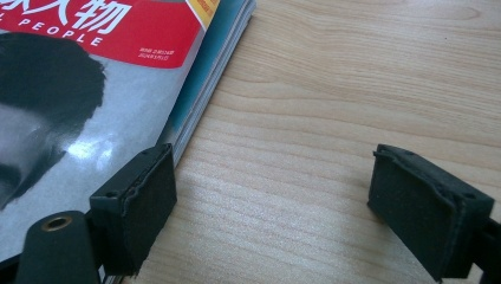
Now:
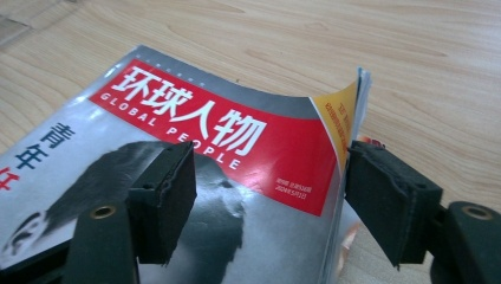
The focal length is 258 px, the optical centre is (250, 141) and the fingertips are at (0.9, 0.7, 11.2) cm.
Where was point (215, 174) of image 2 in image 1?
[75, 53]
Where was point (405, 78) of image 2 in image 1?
out of view
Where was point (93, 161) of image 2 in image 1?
out of view
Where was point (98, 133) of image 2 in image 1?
out of view
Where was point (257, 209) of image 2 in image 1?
[119, 74]
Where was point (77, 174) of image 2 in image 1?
out of view
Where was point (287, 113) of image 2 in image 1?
out of view
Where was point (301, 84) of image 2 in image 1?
out of view
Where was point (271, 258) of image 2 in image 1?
[131, 108]
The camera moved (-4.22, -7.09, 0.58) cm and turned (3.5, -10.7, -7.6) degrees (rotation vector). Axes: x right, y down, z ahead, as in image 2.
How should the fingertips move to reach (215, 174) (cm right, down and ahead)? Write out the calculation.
Same point in image 1: (75, 53)
Lens distortion: small
Without the rotation = (75, 53) rotated by (-3.5, 10.7, 7.6) degrees = (151, 61)
Parallax in y = 61 - 174 = -113 px
Pixels from centre = 61 - 141 = -80 px
Depth = (focal length * move down - pixels from centre * move ahead) / parallax = (258 * (-7.09) - (-80) * 0.58) / (-113) = (-1829.22 - (-46.4)) / (-113) = -1782.82 / (-113) = 15.8 cm
Right of the camera = (x - centre x) * depth / focal length = (215 - 250) * 15.8 / 258 = -2.1 cm
Down from the camera = (y - centre y) * depth / focal length = (174 - 141) * 15.8 / 258 = 2.0 cm
From the fingertips = (right, down, depth) - fingertips = (-2.1, 2.0, 15.8) - (0.9, 0.7, 11.2) = (-3.0, 1.3, 4.6) cm
Between the fingers? no
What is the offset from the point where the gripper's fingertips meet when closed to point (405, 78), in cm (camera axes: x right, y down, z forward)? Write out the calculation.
Same point in image 1: out of view, so can't triangulate
Depth: about 18.3 cm
Right of the camera: about 11.2 cm
Down from the camera: about -4.5 cm
From the fingertips = (right, down, depth) - fingertips = (11.2, -4.5, 18.3) - (0.9, 0.7, 11.2) = (10.3, -5.2, 7.1) cm
Between the fingers? no
